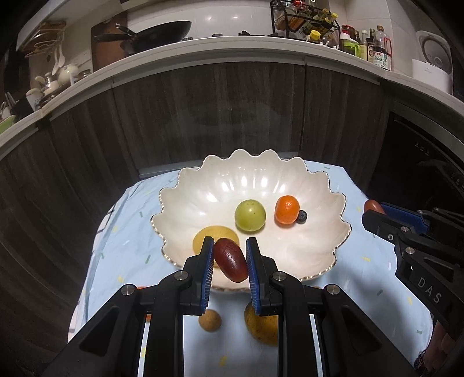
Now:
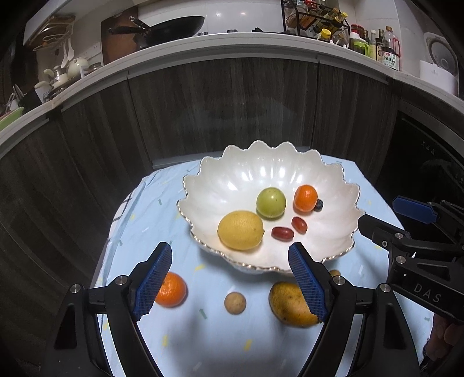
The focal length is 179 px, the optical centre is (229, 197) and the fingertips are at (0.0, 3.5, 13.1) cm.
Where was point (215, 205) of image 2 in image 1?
[194, 218]
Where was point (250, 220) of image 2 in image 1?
[224, 236]
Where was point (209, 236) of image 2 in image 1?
[183, 251]
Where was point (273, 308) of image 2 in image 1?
[247, 326]
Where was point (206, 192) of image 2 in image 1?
[184, 204]
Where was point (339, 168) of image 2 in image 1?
[324, 176]
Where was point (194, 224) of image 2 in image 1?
[167, 239]
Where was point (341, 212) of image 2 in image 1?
[325, 224]
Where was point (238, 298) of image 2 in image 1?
[211, 316]
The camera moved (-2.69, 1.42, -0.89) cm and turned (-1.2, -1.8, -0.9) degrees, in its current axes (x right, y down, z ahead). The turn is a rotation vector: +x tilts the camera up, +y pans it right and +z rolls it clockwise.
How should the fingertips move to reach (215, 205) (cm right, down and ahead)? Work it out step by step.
Same point in image 1: (194, 218)
Lens distortion: too large to triangulate
Depth by eye ≈ 30.8 cm
Right of the camera = (x − centre x) × depth / focal length = (215 − 229) × 30.8 / 179 = -2.4 cm
Down from the camera = (y − centre y) × depth / focal length = (205 − 197) × 30.8 / 179 = 1.4 cm
From the fingertips = (right, down, depth) − fingertips = (-2.4, 1.4, 30.8) − (0.0, 3.5, 13.1) = (-2.4, -2.1, 17.7) cm
Between the fingers? no
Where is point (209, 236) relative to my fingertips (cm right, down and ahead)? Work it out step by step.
Same point in image 1: (183, 251)
Lens distortion: too large to triangulate
Depth by eye ≈ 23.7 cm
Right of the camera ≈ -2.8 cm
Down from the camera ≈ 5.3 cm
From the fingertips = (right, down, depth) − fingertips = (-2.8, 5.3, 23.7) − (0.0, 3.5, 13.1) = (-2.8, 1.8, 10.6) cm
Between the fingers? no
